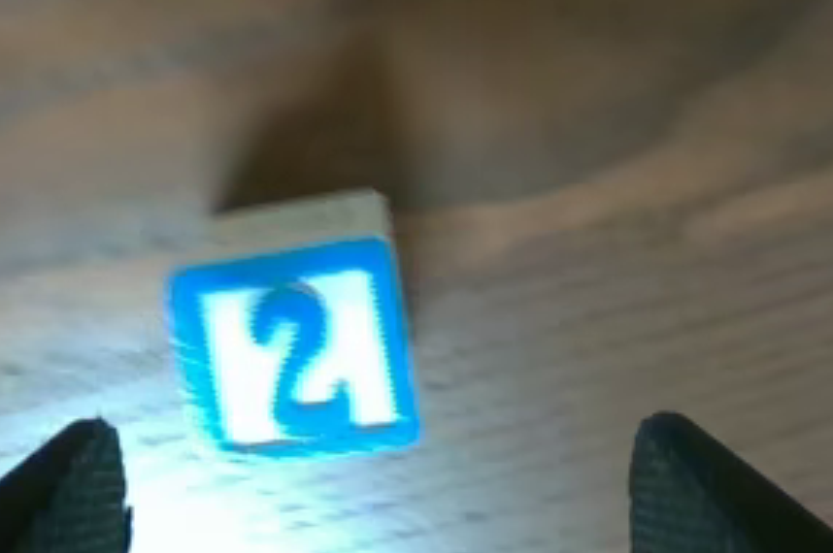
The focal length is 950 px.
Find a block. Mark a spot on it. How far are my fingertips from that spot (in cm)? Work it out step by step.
Where the fingertips would meet: at (362, 491), depth ≈ 9.5 cm
Block: at (286, 307), depth ≈ 12.4 cm
Ahead = object depth - fingertip depth = 12.4 - 9.5 = 2.9 cm
Right of the fingertips ≈ -1.0 cm
Down from the fingertips ≈ -1.4 cm
Distance = sqrt(ahead^2 + right^2 + down^2) = sqrt(2.9^2 + (-1.0)^2 + (-1.4)^2) = 3.4 cm
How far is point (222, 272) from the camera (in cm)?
12.4
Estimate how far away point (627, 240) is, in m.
0.15
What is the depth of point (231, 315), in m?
0.12
